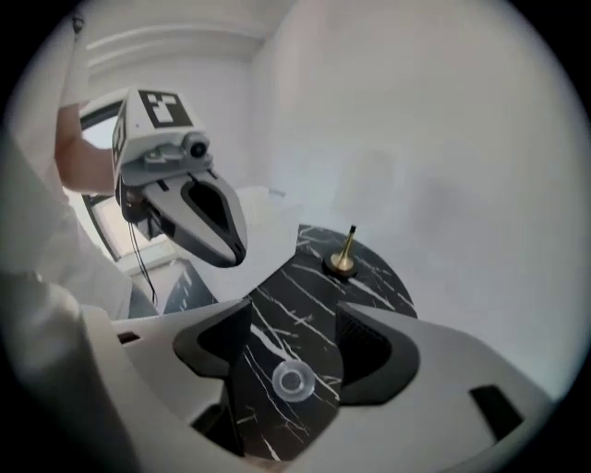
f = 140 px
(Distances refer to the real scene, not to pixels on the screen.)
Measured point to point, the spot at column 213, row 149 and the spot at column 355, row 241 are 147.9 cm apart.
Seen from the camera, the brass lamp stand at column 343, row 259 lies at a depth of 46.4 cm.
Comparing the spot at column 385, row 120 with the spot at column 213, row 149, the nearer to the camera is the spot at column 385, row 120.
